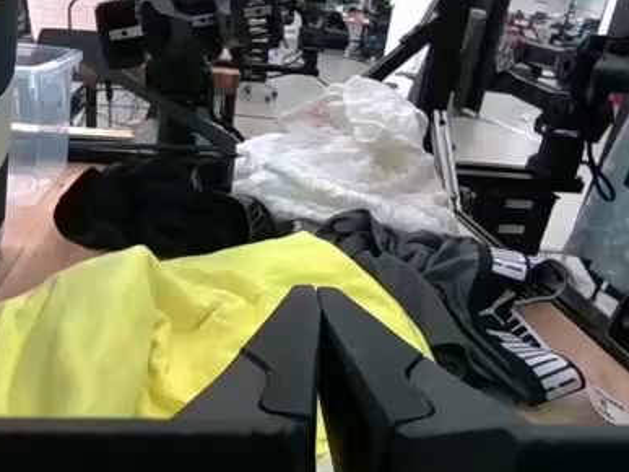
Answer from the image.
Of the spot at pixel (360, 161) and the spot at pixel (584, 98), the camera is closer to the spot at pixel (360, 161).
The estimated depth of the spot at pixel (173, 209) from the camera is 52 cm.
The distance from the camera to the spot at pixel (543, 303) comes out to 54 cm.
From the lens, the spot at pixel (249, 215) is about 53 cm away.
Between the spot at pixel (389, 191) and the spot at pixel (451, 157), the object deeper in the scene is the spot at pixel (451, 157).
